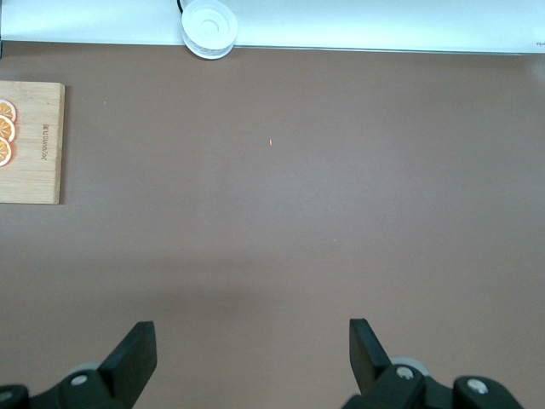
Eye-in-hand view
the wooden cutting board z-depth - 62.2 cm
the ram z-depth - No ram in view
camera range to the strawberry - No strawberry in view
